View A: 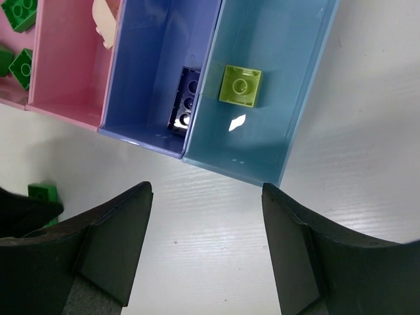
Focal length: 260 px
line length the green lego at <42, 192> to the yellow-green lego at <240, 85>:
27 centimeters
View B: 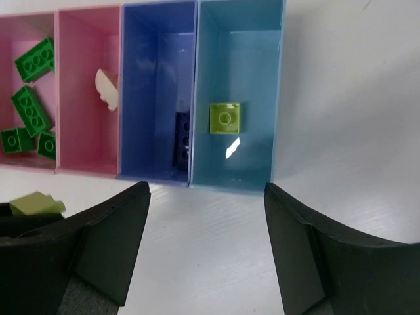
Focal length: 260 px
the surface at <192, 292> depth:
32 centimeters
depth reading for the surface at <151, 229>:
33 centimeters
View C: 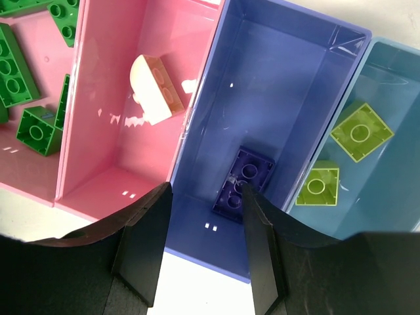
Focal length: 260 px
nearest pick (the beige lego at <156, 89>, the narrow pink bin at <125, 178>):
the beige lego
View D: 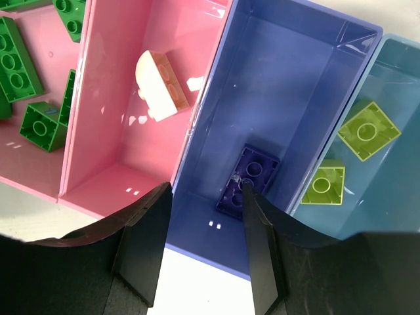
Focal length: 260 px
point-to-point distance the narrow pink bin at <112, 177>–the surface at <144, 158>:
3 centimeters
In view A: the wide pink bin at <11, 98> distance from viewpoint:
23 centimeters
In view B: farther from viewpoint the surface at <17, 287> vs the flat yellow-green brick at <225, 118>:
the flat yellow-green brick at <225, 118>
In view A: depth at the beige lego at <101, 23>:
23 centimeters
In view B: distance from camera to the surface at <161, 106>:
31 centimeters
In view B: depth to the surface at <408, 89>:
25 centimeters
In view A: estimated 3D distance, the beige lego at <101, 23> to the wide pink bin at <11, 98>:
11 centimeters
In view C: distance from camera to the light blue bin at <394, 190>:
18 centimeters
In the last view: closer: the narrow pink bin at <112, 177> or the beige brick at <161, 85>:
the beige brick
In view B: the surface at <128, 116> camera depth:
26 centimeters
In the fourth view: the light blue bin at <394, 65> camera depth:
17 centimeters
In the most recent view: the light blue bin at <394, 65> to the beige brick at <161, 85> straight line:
16 centimeters
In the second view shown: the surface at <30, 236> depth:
7 centimeters
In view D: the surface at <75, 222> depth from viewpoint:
28 centimeters
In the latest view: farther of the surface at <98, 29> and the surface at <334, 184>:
the surface at <334, 184>
